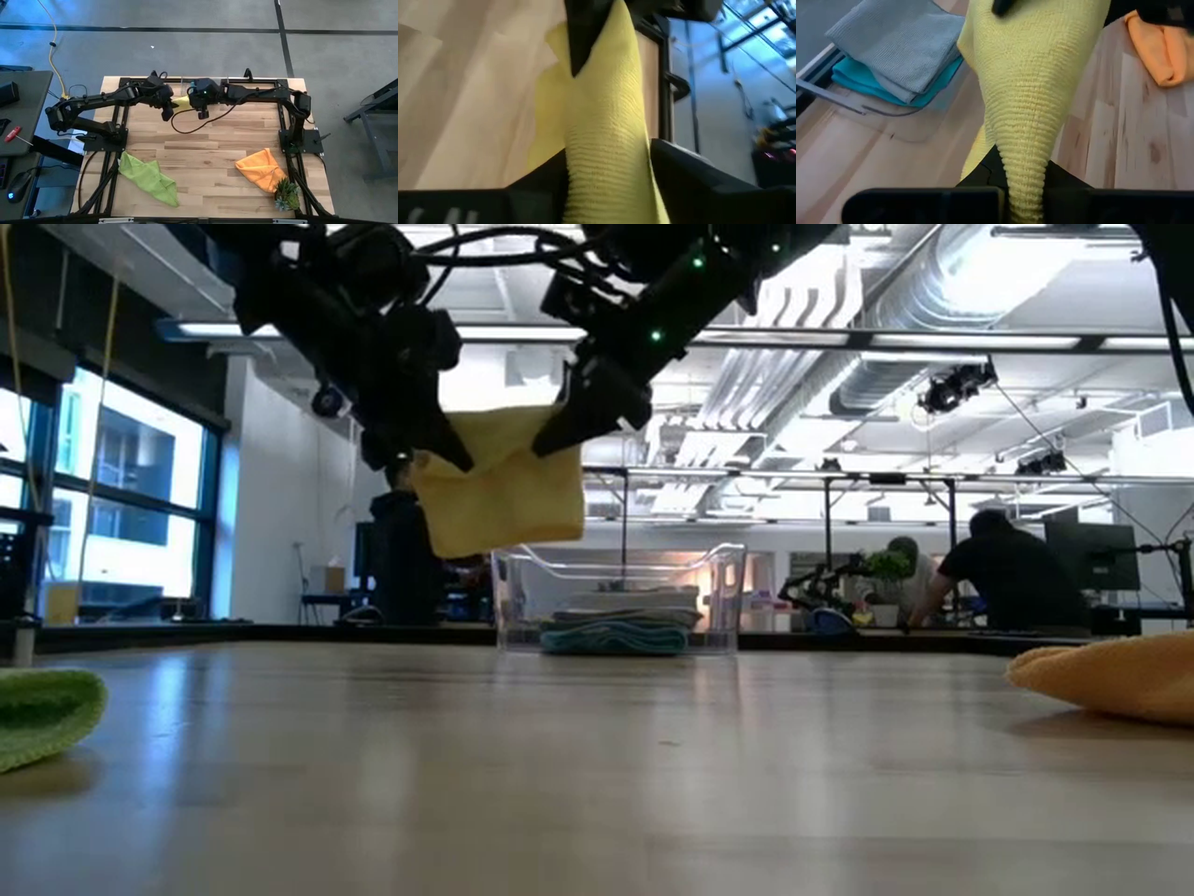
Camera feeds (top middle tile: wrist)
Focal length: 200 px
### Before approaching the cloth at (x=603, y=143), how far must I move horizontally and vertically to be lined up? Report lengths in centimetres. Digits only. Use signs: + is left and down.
(0.9, -1.5)

